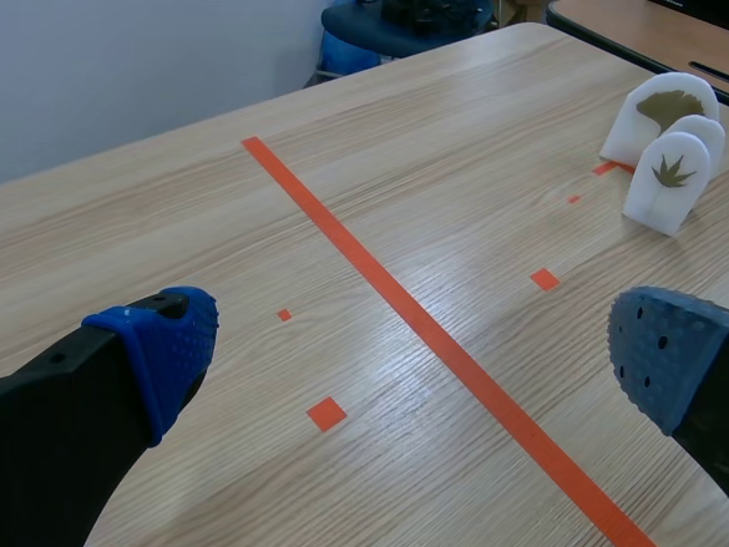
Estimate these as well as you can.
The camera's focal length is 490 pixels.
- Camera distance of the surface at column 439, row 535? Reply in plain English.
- Around 27.7 cm.
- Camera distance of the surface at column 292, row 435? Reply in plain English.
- Around 31.7 cm.
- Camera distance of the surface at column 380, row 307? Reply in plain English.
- Around 39.0 cm.
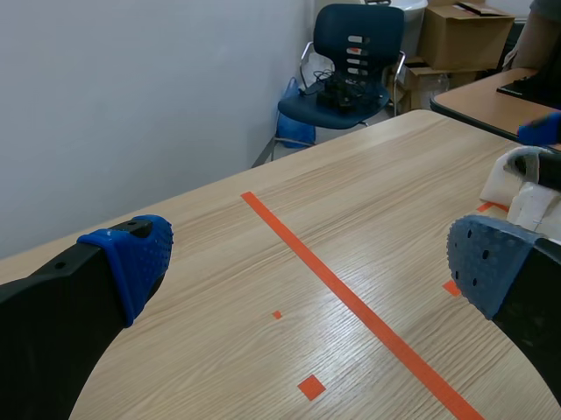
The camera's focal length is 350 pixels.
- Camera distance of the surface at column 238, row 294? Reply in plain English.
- Around 42.6 cm.
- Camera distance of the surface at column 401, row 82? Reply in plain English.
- Around 237.4 cm.
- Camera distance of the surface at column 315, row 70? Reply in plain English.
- Around 215.2 cm.
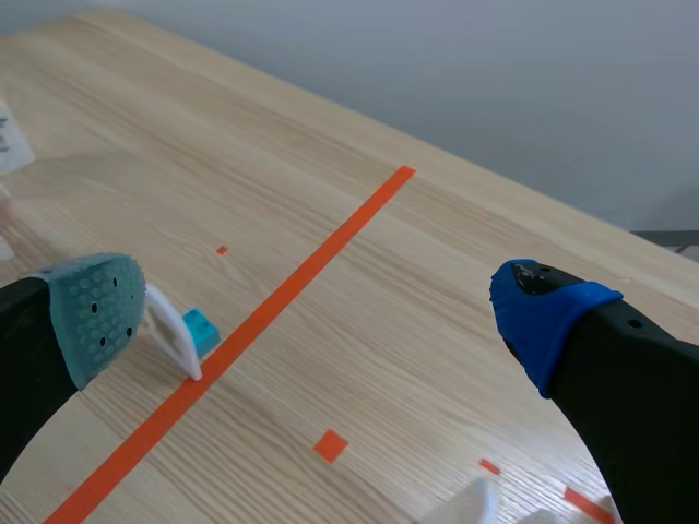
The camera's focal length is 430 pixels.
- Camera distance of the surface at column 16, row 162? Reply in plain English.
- Around 47.2 cm.
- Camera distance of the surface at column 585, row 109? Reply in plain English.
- Around 106.7 cm.
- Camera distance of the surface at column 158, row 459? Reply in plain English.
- Around 30.5 cm.
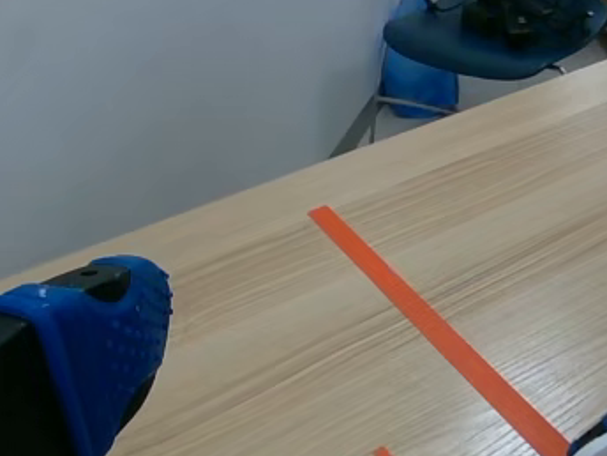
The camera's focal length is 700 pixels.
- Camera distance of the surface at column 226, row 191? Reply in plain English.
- Around 145.1 cm.
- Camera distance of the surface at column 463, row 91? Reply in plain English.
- Around 211.1 cm.
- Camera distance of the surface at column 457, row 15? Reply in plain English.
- Around 178.3 cm.
